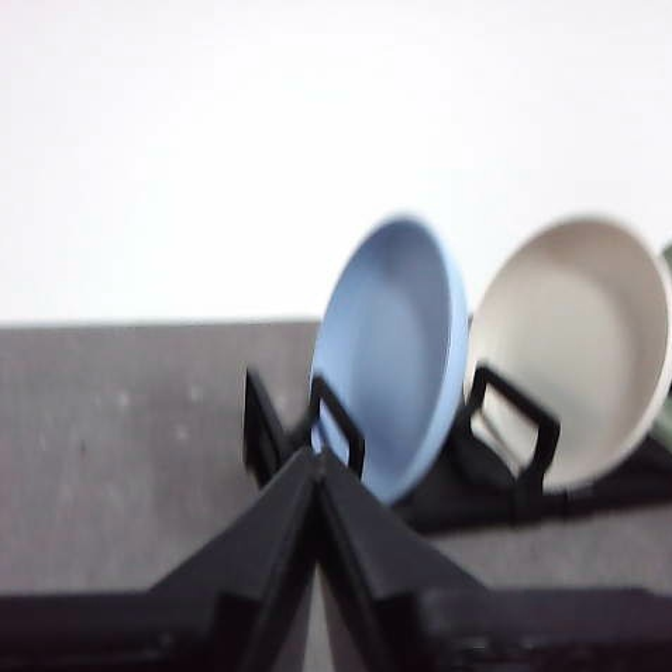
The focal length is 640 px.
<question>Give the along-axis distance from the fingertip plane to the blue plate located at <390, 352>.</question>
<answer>0.339m</answer>
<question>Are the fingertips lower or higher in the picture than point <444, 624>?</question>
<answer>higher</answer>
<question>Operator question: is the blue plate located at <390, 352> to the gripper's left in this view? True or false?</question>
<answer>false</answer>
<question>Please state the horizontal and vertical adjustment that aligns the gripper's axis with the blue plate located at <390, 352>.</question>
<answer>right by 0.056m; down by 0.106m</answer>
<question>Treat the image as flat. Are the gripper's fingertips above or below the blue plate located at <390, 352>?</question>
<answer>below</answer>
